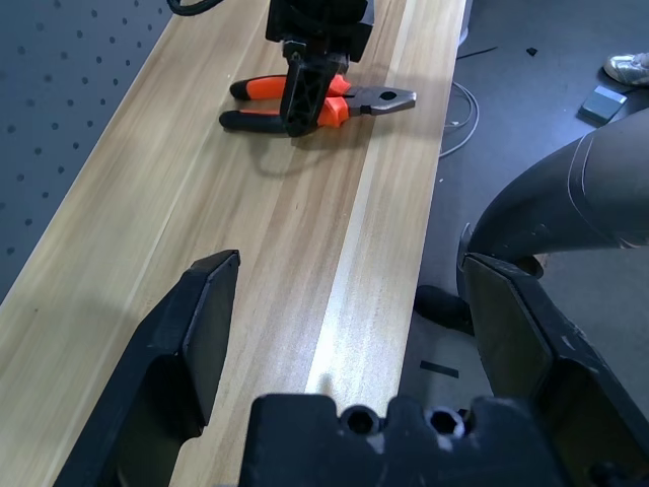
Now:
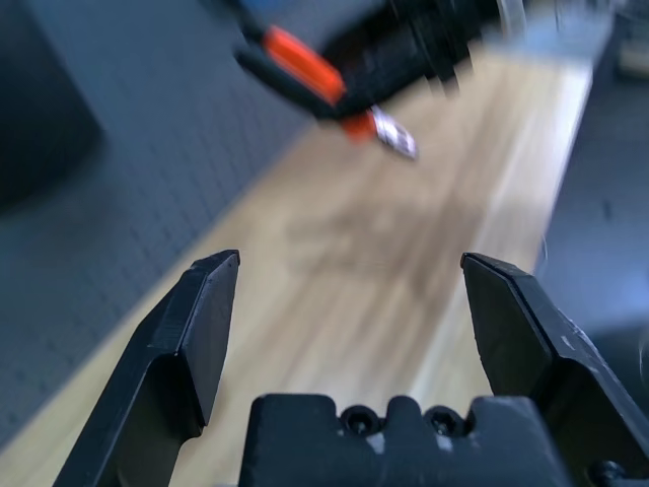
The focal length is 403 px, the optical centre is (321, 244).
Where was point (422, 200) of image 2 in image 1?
hidden
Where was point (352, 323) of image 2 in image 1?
[260, 213]
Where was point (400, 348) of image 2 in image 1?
[316, 226]
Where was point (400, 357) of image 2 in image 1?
[317, 235]
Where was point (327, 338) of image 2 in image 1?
[235, 236]
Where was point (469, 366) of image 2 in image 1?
[391, 225]
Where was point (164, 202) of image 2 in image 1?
out of view
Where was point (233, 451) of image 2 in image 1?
hidden
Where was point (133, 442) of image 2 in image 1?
on the gripper
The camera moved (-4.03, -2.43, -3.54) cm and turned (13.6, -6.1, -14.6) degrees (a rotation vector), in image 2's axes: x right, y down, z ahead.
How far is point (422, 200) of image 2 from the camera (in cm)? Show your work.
Match in image 1: hidden, so can't triangulate
Estimated depth ≈ 41.4 cm
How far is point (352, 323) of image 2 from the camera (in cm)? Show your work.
Match in image 1: (260, 213)
Lens distortion: small
With the camera's turn undone = (260, 213) rotated by (-13.6, 6.1, 14.6) degrees = (300, 299)
Shift in x = 300 - 352 = -52 px
Pixels from centre = 300 - 321 = -21 px
Depth = (focal length * move right - pixels from centre * move ahead) / shift = (403 * (-4.03) - (-21) * (-3.54)) / (-52) = (-1624.09 - 74.34) / (-52) = -1698.43 / (-52) = 32.7 cm
